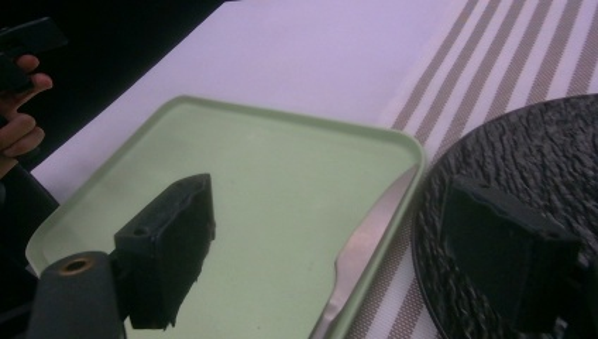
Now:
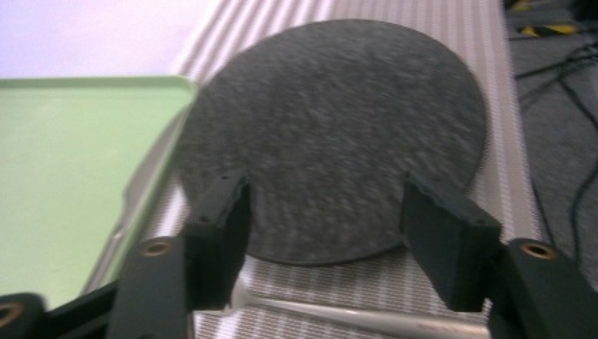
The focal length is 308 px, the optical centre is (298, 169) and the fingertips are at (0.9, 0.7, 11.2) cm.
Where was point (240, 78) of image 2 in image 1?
[489, 153]
